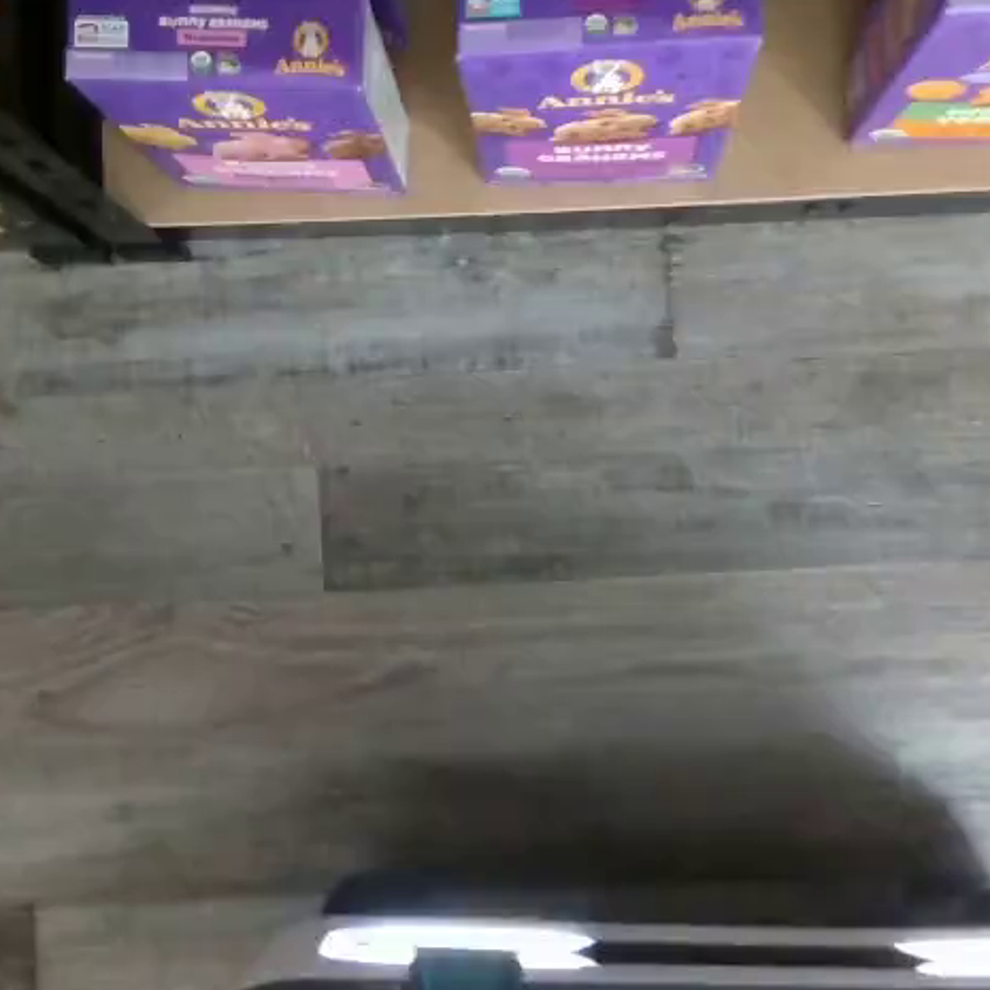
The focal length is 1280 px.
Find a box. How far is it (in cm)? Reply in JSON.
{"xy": [616, 79], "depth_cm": 62.2}
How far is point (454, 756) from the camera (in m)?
0.84
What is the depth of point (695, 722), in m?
0.83
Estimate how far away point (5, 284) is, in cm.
87.6
